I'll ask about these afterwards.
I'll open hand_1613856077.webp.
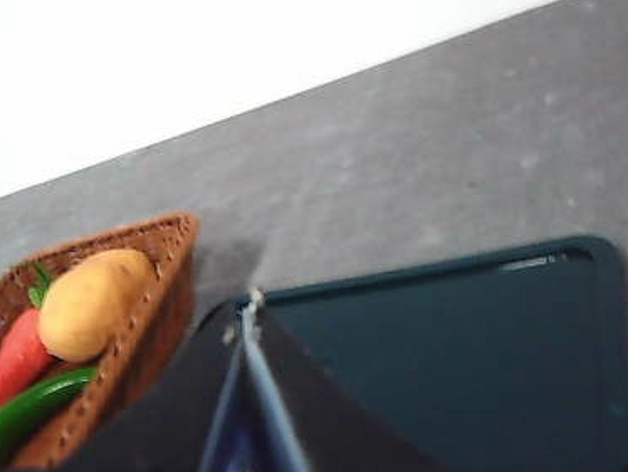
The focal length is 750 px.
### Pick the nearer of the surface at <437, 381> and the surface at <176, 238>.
The surface at <437, 381>

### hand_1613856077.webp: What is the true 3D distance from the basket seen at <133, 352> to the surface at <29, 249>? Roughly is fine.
Approx. 426 millimeters

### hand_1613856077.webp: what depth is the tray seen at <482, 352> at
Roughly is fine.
Approx. 396 millimeters

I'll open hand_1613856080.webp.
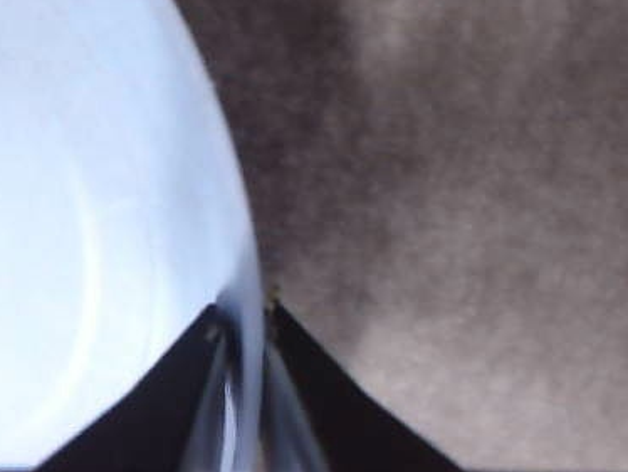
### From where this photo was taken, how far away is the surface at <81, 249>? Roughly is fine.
Approx. 147 millimeters

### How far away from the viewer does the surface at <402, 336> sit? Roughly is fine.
Approx. 140 millimeters

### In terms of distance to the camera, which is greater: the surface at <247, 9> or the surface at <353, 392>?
The surface at <247, 9>

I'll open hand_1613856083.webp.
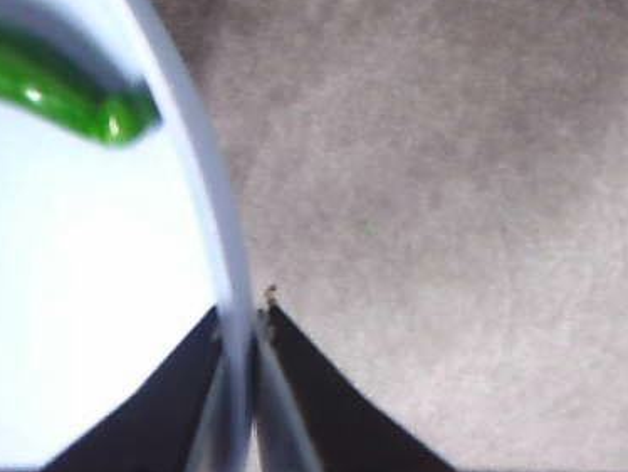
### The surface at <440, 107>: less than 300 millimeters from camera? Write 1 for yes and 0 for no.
1

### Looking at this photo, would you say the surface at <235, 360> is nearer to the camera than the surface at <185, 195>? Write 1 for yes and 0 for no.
1

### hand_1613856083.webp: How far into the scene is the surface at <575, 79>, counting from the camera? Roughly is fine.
Approx. 212 millimeters

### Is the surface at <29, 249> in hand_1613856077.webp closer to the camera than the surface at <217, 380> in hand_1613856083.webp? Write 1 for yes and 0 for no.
0

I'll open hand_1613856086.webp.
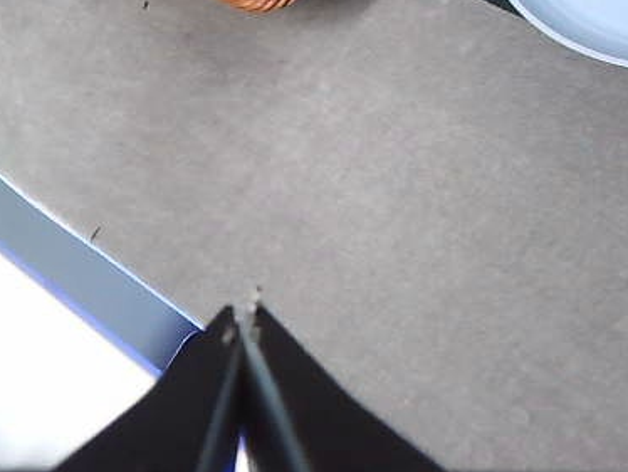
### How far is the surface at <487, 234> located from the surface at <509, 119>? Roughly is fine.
Approx. 63 millimeters

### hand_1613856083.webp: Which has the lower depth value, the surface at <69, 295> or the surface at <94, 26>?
The surface at <94, 26>

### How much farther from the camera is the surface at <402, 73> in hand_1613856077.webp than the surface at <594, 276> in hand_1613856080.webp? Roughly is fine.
616 millimeters

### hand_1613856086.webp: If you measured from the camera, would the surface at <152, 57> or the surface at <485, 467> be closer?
The surface at <485, 467>

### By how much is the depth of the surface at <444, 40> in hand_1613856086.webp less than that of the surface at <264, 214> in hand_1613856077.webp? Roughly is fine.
203 millimeters

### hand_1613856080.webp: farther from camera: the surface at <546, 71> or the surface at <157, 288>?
The surface at <157, 288>

